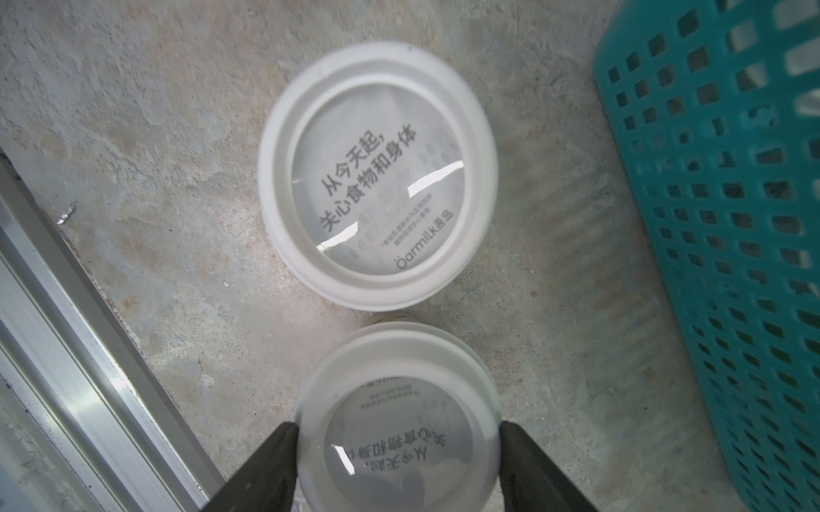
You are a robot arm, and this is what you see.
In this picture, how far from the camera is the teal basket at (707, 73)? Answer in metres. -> 0.093m
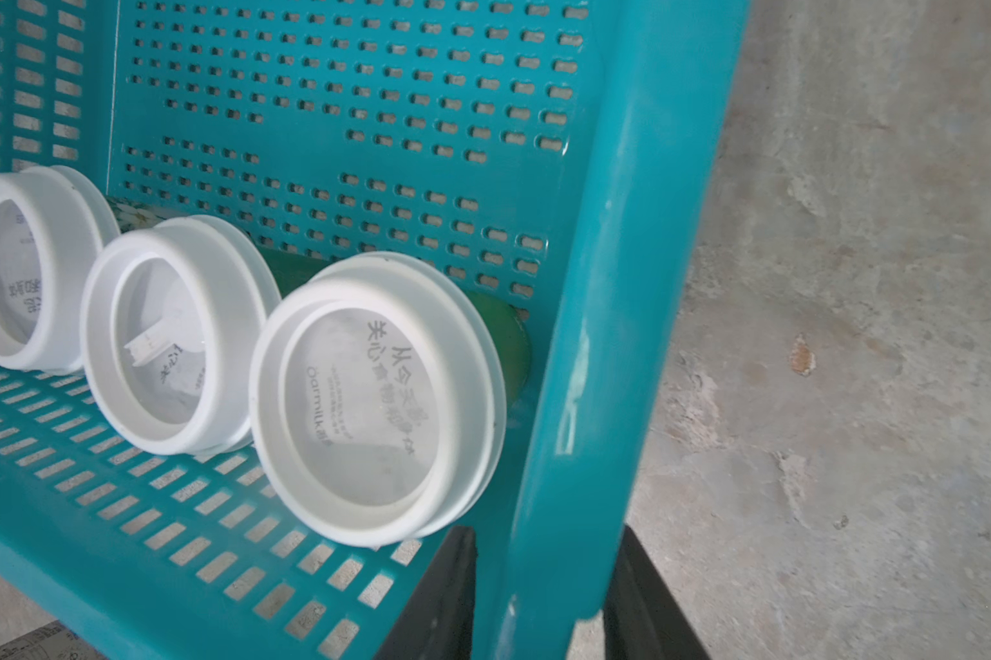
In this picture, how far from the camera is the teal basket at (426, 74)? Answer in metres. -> 0.195m
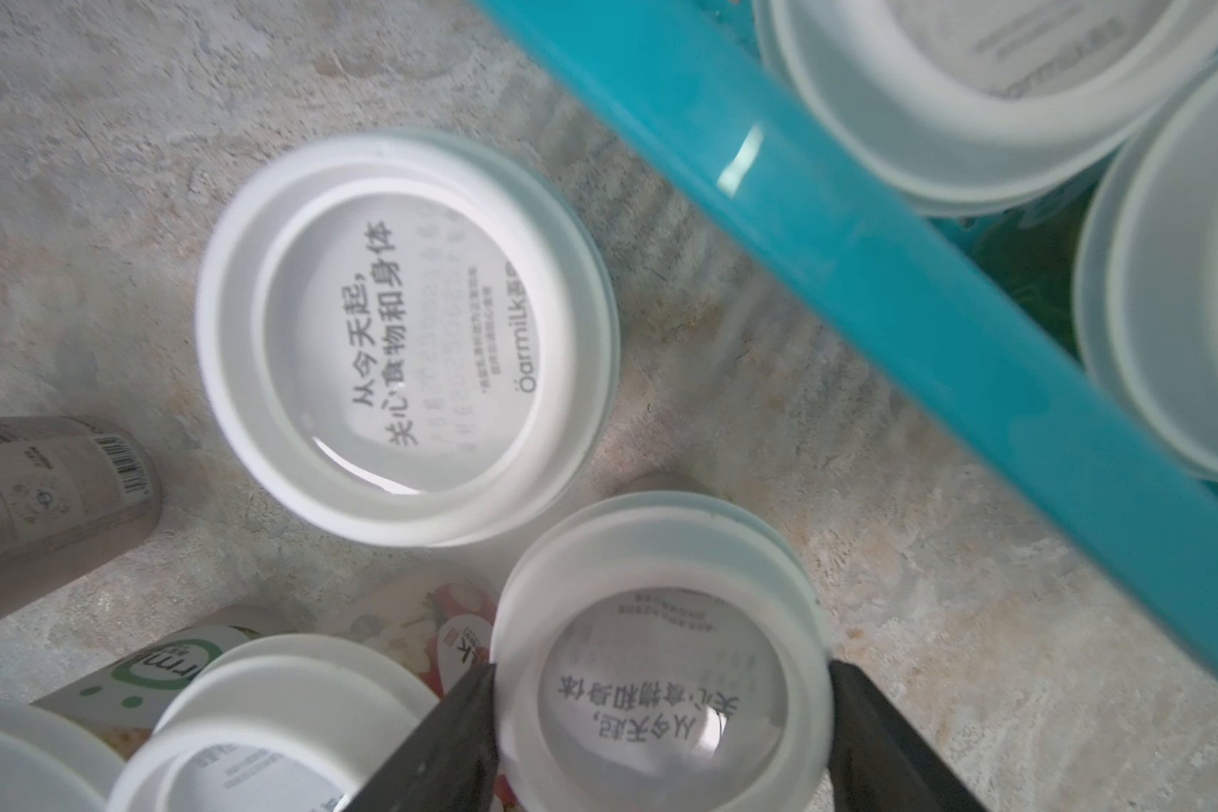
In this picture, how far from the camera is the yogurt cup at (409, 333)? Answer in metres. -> 0.087m
